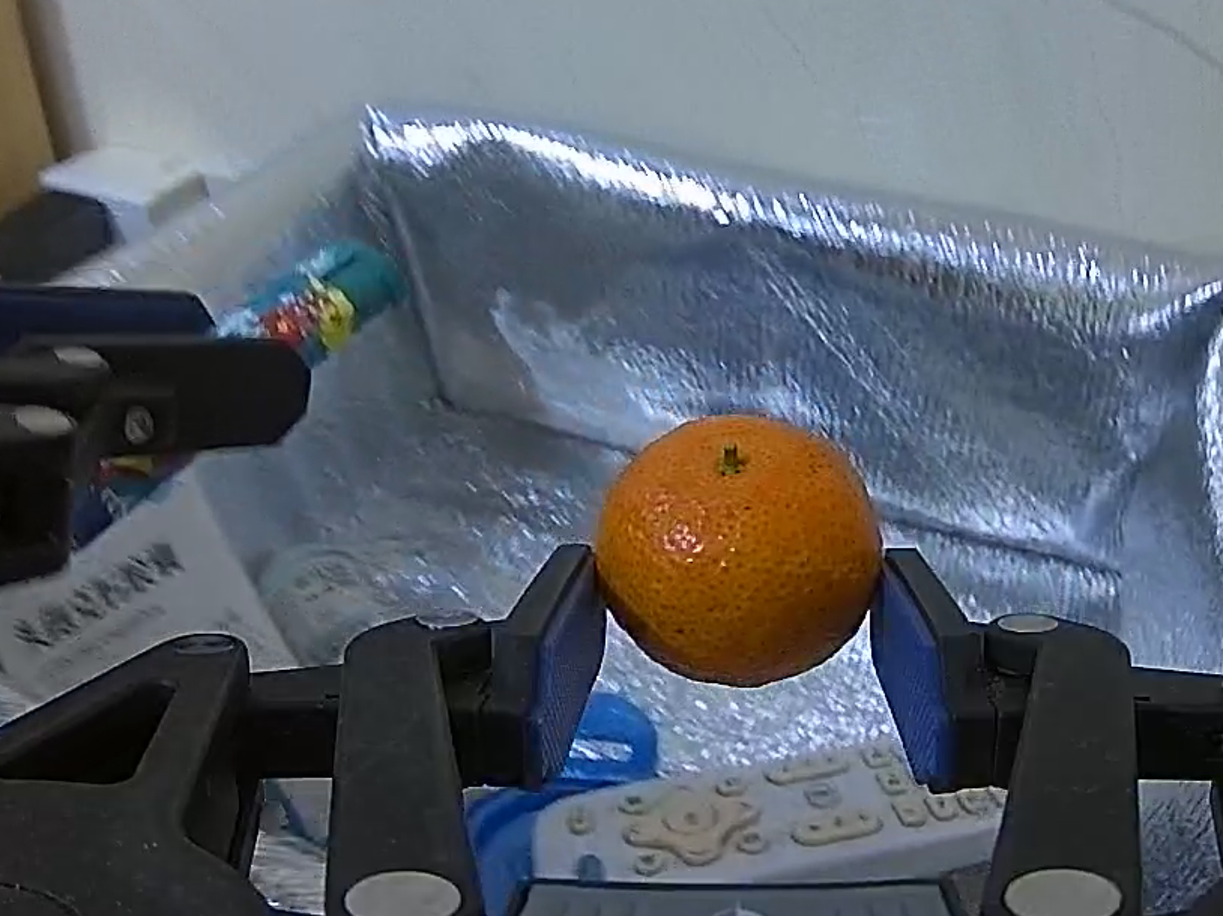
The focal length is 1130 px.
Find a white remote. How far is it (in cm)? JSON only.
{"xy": [825, 817], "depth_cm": 24.8}
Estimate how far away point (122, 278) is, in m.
0.27
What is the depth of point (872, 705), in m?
0.30
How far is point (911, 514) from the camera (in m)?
0.34
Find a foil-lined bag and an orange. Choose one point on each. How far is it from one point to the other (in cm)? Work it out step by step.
Foil-lined bag: pixel (1075, 418), depth ≈ 30.5 cm
Orange: pixel (741, 532), depth ≈ 12.6 cm
Offset across the image ≈ 9.4 cm
Depth offset = 30.5 − 12.6 = 17.9 cm
Straight-line distance = √(offset across the image² + depth offset²) = √(9.4² + 17.9²) = 20.2 cm
